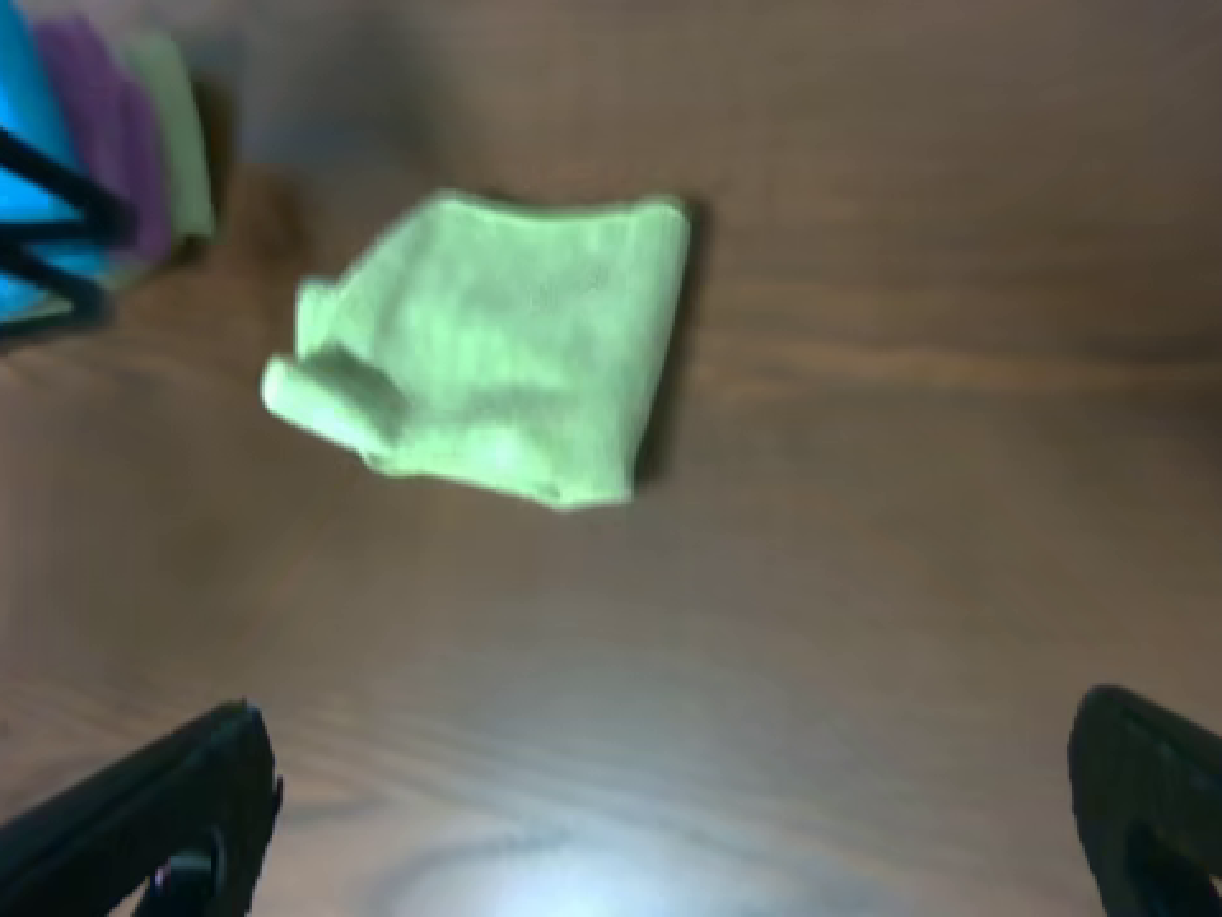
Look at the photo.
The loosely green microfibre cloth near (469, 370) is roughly 0.163 meters across.
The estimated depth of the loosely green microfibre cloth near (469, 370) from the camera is 0.343 meters.
